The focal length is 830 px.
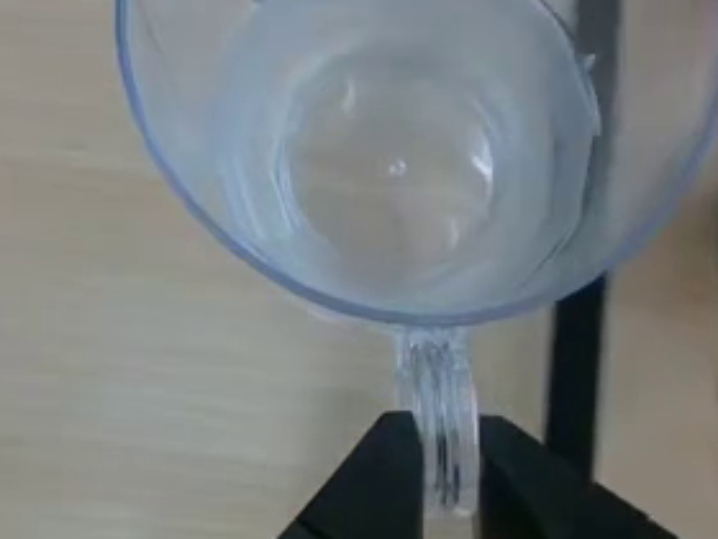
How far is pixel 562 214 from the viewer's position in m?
0.173

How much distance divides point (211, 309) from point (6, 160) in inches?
4.24

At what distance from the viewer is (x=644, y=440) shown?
1.097ft

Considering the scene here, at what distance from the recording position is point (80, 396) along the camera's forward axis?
1.104 feet

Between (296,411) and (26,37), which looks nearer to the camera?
(296,411)

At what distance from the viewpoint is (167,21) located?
0.174 meters

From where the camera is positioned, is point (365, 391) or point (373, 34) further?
point (365, 391)

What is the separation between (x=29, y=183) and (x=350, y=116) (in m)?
0.222

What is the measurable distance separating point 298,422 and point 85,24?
194 mm

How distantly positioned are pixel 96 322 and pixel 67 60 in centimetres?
11.4

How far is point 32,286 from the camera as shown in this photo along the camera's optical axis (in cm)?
34.6

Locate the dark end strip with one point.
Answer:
(588, 404)

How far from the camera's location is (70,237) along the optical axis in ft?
1.149

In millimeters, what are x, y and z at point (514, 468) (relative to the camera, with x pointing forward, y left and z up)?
(89, -17, -21)

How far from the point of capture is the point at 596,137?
6.87 inches

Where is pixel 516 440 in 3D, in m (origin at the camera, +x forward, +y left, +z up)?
(0.096, -0.018, -0.020)

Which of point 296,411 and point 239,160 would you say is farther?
point 296,411

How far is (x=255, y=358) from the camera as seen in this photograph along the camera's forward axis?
34.0cm
